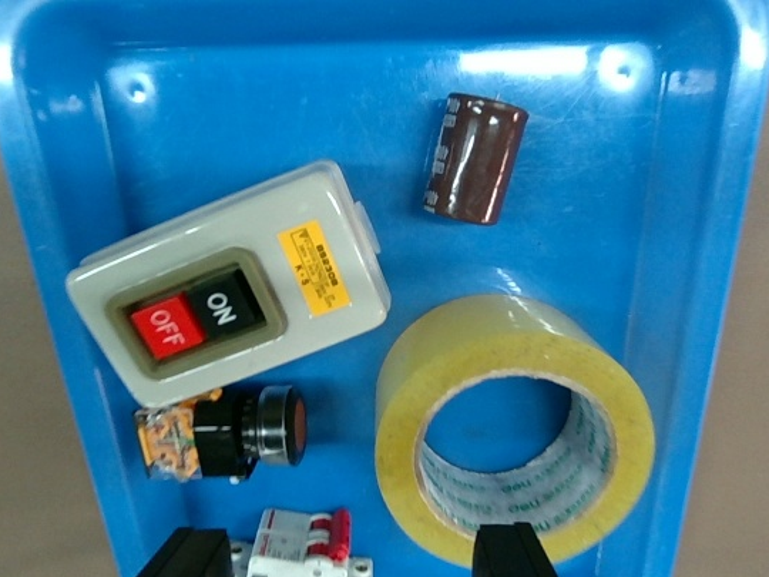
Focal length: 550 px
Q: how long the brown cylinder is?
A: 4.2 cm
